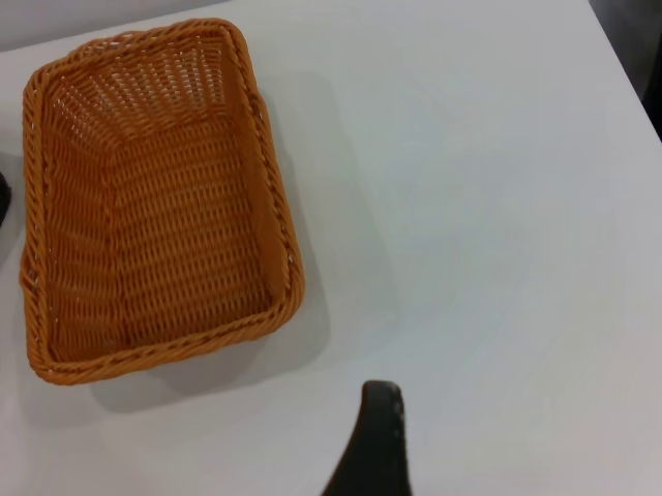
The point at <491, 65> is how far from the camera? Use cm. about 58.7 cm
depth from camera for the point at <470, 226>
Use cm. about 51.6 cm
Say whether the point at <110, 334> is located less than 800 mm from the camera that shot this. yes
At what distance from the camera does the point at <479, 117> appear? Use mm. about 563 mm
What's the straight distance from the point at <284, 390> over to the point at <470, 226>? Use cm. about 19.9 cm
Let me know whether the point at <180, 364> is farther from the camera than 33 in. no
